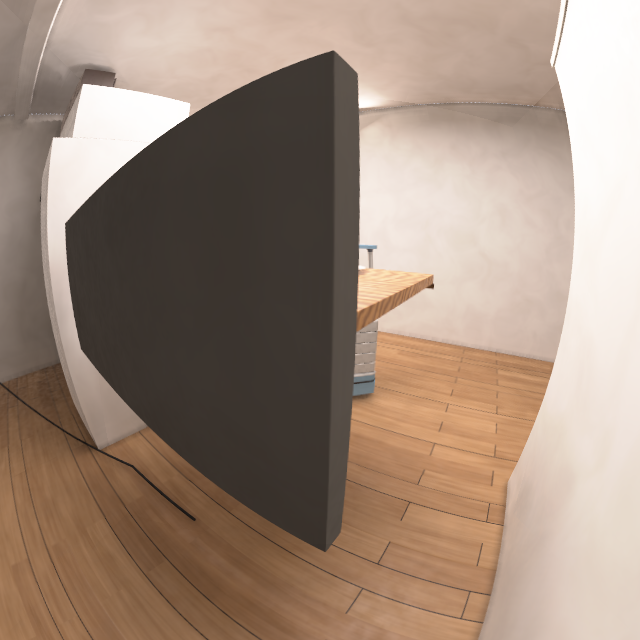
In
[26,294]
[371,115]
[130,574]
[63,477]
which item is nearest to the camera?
[130,574]

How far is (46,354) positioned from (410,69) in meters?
4.99

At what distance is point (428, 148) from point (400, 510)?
3.52 meters

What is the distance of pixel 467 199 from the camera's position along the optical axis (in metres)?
2.74

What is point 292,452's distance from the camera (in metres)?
0.31

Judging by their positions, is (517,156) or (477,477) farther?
(517,156)

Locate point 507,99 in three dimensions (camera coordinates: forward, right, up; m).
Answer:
(2.011, 2.098, 2.467)

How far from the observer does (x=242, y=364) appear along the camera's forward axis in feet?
1.05

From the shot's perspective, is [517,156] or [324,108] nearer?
[324,108]

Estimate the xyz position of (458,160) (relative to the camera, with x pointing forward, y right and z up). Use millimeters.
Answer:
(2659, 1594, 1836)

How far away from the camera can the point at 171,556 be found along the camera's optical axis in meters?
0.78

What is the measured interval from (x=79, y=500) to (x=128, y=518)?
1.149 feet

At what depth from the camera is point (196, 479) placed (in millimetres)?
1258

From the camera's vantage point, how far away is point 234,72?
6.589ft

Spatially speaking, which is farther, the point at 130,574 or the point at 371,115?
the point at 371,115

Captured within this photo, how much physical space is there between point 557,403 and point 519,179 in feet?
9.00

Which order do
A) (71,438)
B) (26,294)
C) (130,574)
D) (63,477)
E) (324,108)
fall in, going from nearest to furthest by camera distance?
(324,108) < (130,574) < (63,477) < (71,438) < (26,294)

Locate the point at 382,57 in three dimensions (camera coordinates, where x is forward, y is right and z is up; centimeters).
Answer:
(178.7, 57.4, 241.2)

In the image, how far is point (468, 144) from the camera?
2.54 meters

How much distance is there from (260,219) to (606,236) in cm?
94.9

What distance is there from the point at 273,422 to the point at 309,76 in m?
0.36

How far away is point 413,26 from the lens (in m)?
1.27

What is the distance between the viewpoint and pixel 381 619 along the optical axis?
22.93 inches
